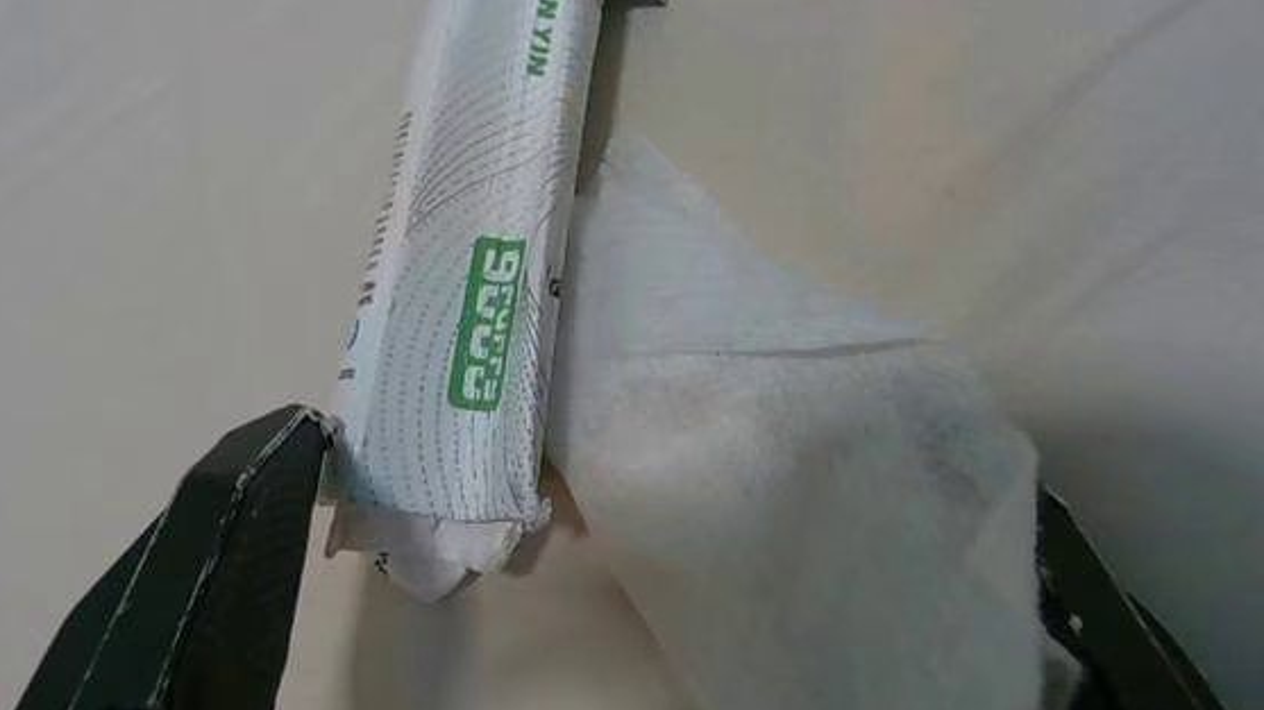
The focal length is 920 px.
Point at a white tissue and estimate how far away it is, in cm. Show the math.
Location: (802, 488)
Opposite edges: (626, 587), (972, 379)
Span in the image = √((972 − 626)² + (587 − 379)²) = 404 px
Physical span ≈ 4.3 cm
Depth = focal length × physical span / span in the image = 920 × 4.3 / 404 = 9.8 cm
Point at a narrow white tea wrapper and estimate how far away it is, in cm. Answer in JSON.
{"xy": [443, 375], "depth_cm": 11.2}
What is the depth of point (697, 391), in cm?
10.3
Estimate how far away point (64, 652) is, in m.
0.07
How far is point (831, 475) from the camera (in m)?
0.09
